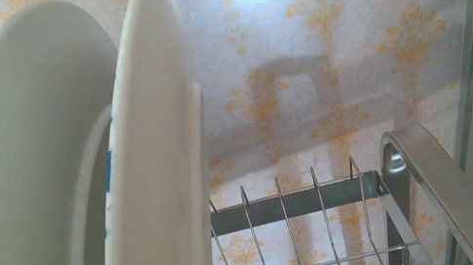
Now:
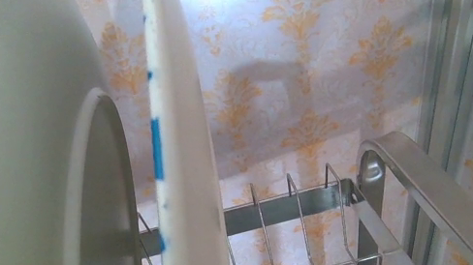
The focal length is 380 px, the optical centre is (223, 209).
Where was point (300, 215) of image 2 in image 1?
[322, 207]
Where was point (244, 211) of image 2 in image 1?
[269, 203]
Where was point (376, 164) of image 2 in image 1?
[399, 156]
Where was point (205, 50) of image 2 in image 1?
[231, 50]
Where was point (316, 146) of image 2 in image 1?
[347, 136]
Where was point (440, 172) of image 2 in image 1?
[452, 164]
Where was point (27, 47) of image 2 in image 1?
[47, 85]
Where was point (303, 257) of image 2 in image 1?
[340, 246]
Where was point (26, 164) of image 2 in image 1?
[45, 178]
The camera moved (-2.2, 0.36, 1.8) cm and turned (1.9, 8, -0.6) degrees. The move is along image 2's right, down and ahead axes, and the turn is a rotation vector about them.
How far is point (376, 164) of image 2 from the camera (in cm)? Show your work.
Same point in image 1: (399, 156)
Lens distortion: small
Without the rotation = (399, 156) rotated by (-1.9, -8, 0.6) degrees = (338, 173)
Shift in x = 338 - 376 = -38 px
Pixels from centre = 338 - 223 = 115 px
Depth = (focal length · move right - pixels from centre · move ahead) / shift = (380 · (-2.2) - 115 · 1.8) / (-38) = (-836 - 207) / (-38) = -1043 / (-38) = 27.4 cm
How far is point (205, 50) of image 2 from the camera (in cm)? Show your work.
Same point in image 1: (231, 50)
Lens distortion: small
Without the rotation = (231, 50) rotated by (-1.9, -8, 0.6) degrees = (180, 63)
Shift in x = 180 - 205 = -25 px
Pixels from centre = 180 - 223 = -43 px
Depth = (focal length · move right - pixels from centre · move ahead) / shift = (380 · (-2.2) - (-43) · 1.8) / (-25) = (-836 - (-77.4)) / (-25) = -758.6 / (-25) = 30.3 cm
